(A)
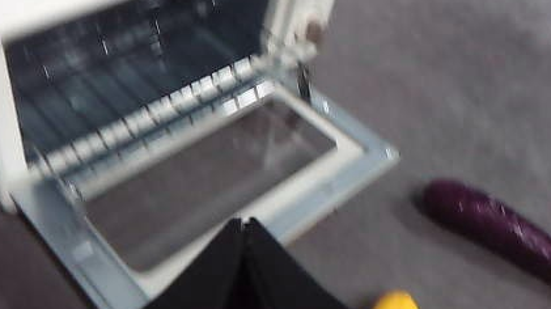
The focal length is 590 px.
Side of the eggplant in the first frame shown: right.
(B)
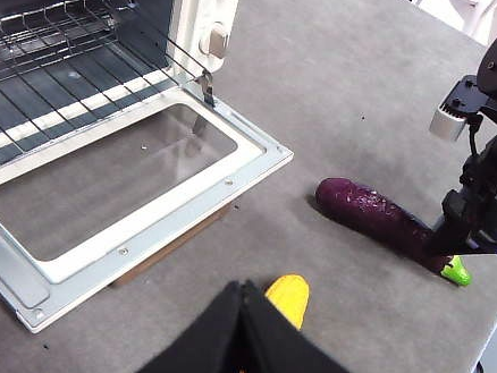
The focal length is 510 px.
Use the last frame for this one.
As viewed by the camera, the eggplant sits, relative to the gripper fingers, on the right.
